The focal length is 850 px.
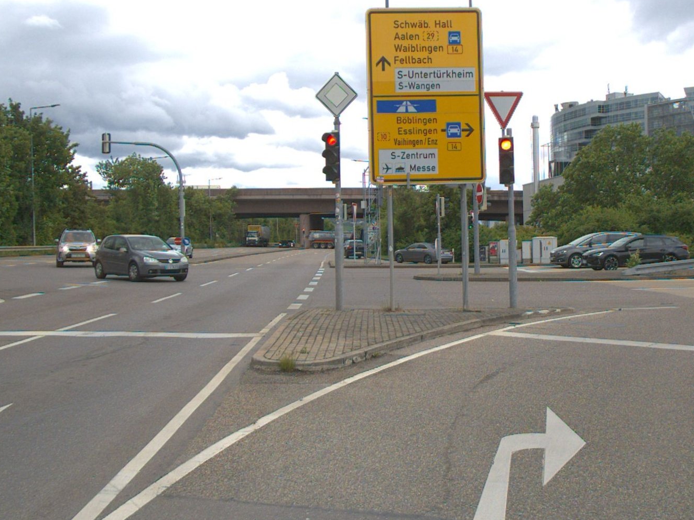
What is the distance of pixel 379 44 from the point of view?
1622cm

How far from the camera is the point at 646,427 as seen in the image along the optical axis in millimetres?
6830

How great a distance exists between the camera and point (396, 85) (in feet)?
53.2

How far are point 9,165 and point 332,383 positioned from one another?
57247mm

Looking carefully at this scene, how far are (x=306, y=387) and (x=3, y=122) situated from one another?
54260 millimetres

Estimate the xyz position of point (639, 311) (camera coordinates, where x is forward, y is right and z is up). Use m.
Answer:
(17.05, 6.03, -1.02)

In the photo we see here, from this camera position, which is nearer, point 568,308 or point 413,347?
point 413,347

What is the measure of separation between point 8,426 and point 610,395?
18.0ft

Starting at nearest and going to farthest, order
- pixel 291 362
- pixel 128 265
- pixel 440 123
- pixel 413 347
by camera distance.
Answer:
pixel 291 362 → pixel 413 347 → pixel 440 123 → pixel 128 265

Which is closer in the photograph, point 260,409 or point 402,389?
point 260,409

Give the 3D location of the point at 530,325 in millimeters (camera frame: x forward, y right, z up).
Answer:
(14189, 3115, -1061)

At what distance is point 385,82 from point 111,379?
8.79m

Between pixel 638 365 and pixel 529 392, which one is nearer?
pixel 529 392

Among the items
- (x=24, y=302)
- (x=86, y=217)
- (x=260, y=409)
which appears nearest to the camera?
(x=260, y=409)

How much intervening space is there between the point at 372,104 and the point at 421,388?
867cm

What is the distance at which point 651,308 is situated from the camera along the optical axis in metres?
17.7

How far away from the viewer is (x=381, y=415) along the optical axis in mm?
7293

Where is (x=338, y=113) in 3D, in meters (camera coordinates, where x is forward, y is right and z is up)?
(16.52, -0.15, 2.72)

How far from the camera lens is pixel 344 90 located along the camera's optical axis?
16.5 metres

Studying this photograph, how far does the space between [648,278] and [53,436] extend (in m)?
25.3

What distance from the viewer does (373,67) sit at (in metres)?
16.3

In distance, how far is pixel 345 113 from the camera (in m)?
16.3

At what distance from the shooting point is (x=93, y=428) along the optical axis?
7144 millimetres
